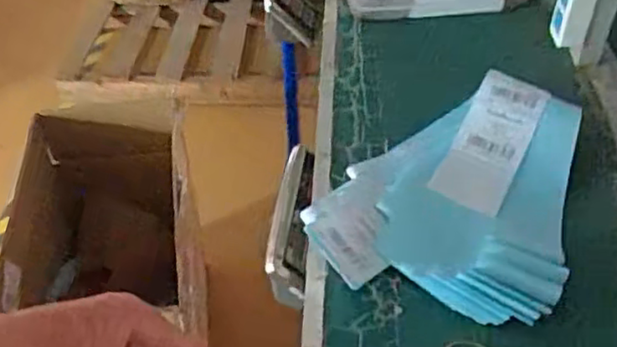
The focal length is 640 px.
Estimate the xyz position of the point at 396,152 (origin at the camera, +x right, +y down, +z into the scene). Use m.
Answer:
(0.109, -0.029, 0.844)

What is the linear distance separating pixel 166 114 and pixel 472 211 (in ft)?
2.254

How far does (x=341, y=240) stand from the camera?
28.73 inches

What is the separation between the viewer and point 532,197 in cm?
81.4

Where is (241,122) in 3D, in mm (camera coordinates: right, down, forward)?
(-217, -163, 2058)

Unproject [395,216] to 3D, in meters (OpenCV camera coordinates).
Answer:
(0.098, 0.048, 0.772)

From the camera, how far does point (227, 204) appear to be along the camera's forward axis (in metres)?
2.128

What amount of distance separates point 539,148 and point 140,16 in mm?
1697

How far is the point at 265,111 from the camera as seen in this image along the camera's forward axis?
2.034m

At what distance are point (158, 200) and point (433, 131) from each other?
0.722 m

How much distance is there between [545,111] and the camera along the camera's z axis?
85.5 centimetres

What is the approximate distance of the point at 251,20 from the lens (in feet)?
7.285

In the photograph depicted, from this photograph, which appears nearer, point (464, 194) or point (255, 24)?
point (464, 194)

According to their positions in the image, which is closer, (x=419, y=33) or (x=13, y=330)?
(x=13, y=330)

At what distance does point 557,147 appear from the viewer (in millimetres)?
833

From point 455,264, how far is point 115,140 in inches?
34.95

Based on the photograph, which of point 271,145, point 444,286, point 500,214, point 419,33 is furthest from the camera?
point 271,145

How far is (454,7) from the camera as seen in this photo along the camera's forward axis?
43.83 inches

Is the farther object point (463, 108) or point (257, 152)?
point (257, 152)

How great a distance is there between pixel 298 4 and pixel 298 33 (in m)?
0.114

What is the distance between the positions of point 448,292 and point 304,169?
11.83 inches

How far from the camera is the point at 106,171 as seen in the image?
1.397m

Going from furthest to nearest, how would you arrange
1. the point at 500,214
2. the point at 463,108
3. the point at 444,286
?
the point at 463,108 → the point at 500,214 → the point at 444,286
